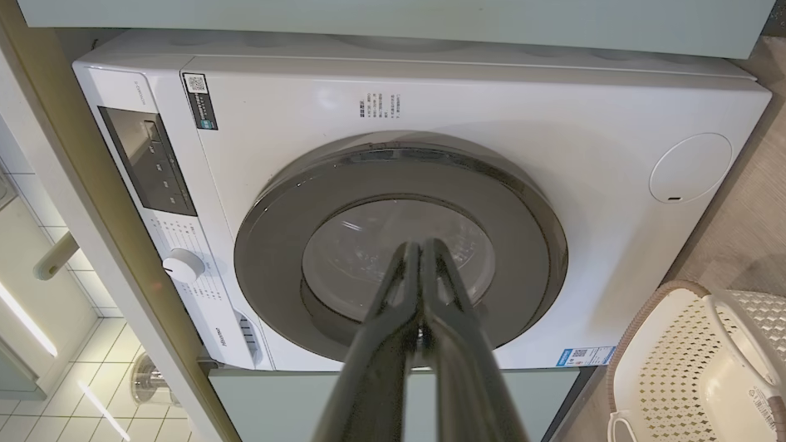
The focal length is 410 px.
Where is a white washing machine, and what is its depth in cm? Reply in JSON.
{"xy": [310, 147], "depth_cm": 49.3}
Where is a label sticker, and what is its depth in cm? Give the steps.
Position in the image: (196, 85)
Edge pixels: (192, 73), (206, 128)
Size in the image = √((206 − 192)² + (128 − 73)²) = 57 px
Actual size ≈ 6.5 cm
Distance from the camera = focal length × actual size / size in the image = 410 × 6.5 / 57 = 46.8 cm
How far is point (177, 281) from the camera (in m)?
0.658
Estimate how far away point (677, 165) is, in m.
0.549
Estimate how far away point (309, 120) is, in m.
0.470
